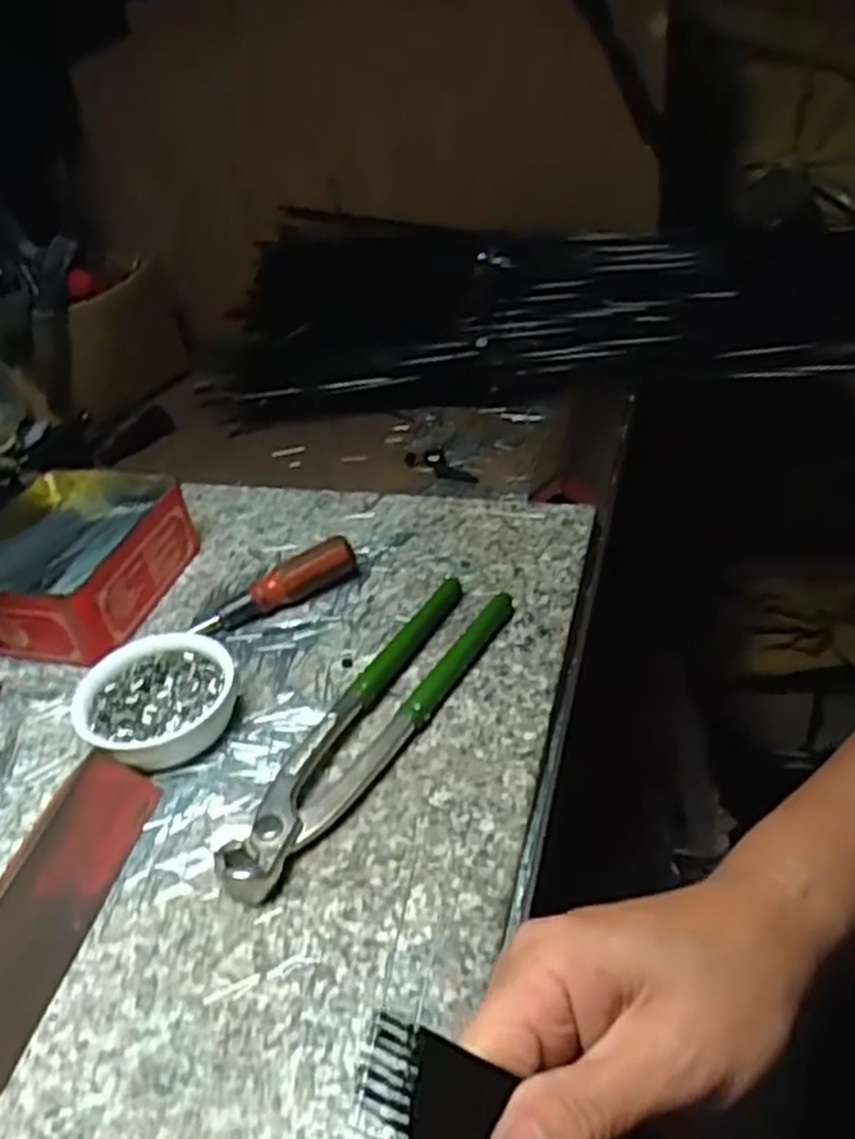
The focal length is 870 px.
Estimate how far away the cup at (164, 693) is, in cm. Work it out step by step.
Edge pixels: (72, 701), (236, 701)
Actual span ≈ 7.7 cm
Span in pixels = 236 - 72 = 164 px
Depth = focal length × actual span / span in pixels = 870 × 7.7 / 164 = 40.8 cm
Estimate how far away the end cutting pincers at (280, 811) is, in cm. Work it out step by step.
Edge pixels: (500, 593), (228, 895)
Actual span ≈ 18.4 cm
Span in pixels = √((500 - 228)² + (895 - 593)²) = 406 px
Depth = focal length × actual span / span in pixels = 870 × 18.4 / 406 = 39.4 cm
